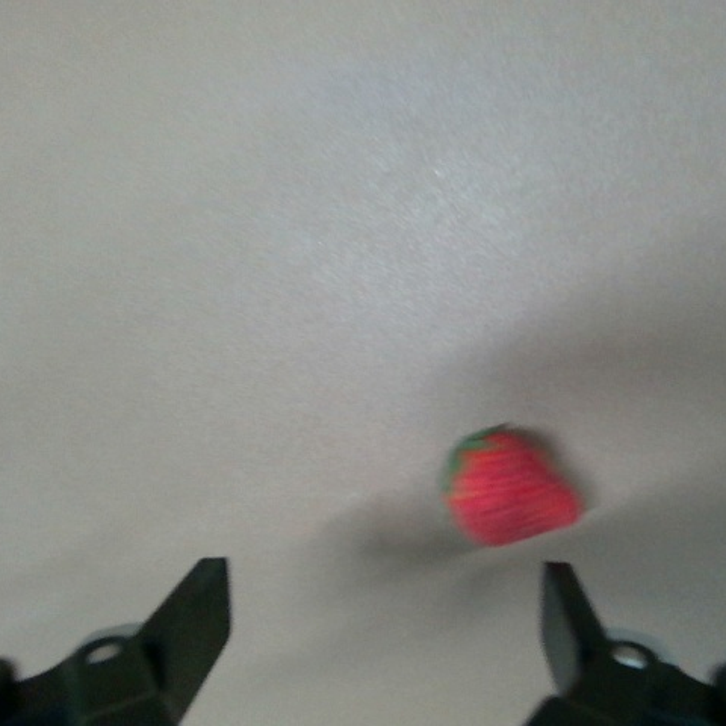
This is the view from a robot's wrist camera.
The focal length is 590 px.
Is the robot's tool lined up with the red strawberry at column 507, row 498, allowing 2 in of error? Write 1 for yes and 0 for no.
1
